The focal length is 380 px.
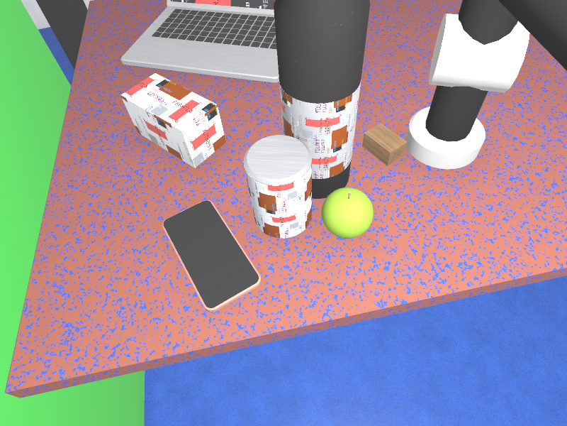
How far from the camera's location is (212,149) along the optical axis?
56.9 cm

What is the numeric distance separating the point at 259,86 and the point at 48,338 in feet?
1.59

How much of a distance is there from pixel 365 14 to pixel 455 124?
0.727 ft

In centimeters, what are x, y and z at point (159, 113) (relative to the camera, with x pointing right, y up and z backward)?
(-16.9, 13.6, -52.3)

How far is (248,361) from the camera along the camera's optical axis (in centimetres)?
119.7

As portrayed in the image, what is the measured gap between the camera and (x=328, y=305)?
1.384 ft

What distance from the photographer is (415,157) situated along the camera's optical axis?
1.765 feet

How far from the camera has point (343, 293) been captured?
1.408ft

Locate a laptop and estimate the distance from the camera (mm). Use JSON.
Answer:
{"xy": [211, 40], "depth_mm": 740}

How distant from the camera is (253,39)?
0.73 m

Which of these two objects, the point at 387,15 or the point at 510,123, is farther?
the point at 387,15

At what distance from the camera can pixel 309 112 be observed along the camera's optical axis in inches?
15.67

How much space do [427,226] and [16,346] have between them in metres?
0.49

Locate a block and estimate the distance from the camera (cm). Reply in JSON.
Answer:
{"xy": [384, 144], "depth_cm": 52.7}

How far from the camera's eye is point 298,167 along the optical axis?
0.40 metres

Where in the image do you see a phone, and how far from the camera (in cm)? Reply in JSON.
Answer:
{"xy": [210, 255], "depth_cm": 45.9}

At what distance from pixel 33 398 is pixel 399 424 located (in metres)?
0.90

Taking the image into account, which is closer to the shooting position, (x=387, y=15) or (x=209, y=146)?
(x=209, y=146)

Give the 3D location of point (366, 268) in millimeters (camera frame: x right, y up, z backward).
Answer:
(96, -65, -446)

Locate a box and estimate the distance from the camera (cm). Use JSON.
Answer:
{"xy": [175, 118], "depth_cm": 51.4}

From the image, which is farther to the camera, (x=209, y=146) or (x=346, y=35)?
(x=209, y=146)
